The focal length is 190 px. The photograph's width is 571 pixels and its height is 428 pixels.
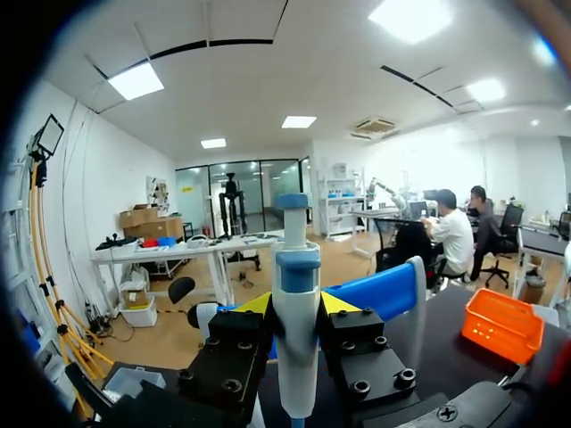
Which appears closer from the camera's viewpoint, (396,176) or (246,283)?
(246,283)

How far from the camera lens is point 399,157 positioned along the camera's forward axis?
505.0 cm

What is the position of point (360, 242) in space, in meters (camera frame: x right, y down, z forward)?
(1.391, 0.416, 3.821)

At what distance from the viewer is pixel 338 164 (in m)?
4.592

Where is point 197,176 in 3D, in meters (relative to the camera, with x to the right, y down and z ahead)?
(-2.985, -1.423, 5.155)

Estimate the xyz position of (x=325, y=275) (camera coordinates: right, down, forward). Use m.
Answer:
(0.422, 0.735, 2.549)

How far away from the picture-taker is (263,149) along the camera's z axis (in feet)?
17.683

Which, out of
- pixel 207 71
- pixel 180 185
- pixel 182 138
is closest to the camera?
pixel 207 71

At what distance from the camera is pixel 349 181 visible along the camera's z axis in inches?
188.04

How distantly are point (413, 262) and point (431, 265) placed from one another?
110.4 cm

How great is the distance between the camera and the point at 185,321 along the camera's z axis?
1.516 m

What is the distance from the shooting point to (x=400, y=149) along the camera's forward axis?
194.92 inches

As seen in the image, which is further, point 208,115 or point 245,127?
point 245,127

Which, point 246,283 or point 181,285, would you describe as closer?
point 181,285

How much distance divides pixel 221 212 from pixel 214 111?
5.650ft

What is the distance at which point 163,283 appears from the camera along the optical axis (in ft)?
7.542

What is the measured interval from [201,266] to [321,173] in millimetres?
3578

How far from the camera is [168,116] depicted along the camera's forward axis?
2.180 meters

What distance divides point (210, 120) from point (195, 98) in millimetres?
893

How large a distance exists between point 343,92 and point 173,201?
16.422 feet

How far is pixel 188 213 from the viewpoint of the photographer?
5168 millimetres

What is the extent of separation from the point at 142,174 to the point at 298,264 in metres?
4.255

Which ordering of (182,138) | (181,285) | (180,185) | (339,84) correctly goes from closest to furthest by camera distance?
(181,285), (339,84), (182,138), (180,185)
